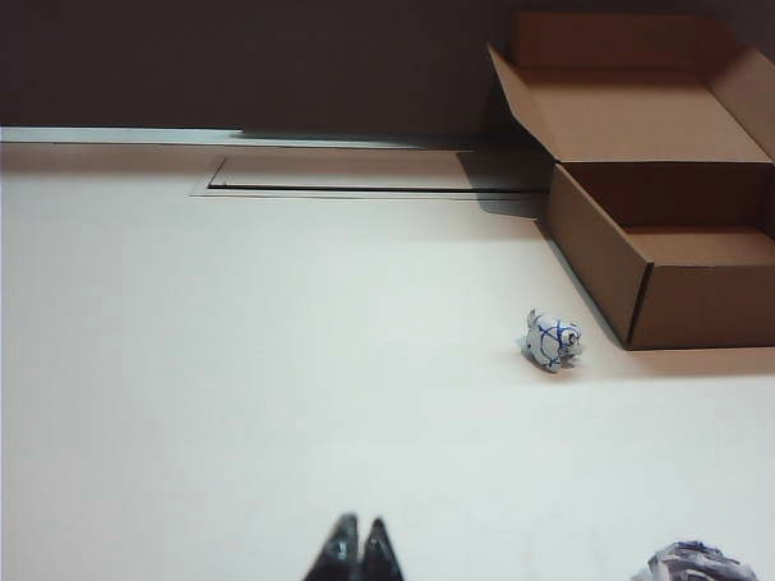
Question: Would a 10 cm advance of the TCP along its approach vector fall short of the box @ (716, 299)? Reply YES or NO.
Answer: YES.

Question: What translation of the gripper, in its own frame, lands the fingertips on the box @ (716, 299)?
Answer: 19.1 cm to the right, 9.1 cm down, 25.5 cm forward.

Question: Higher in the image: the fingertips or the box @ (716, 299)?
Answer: The box @ (716, 299).

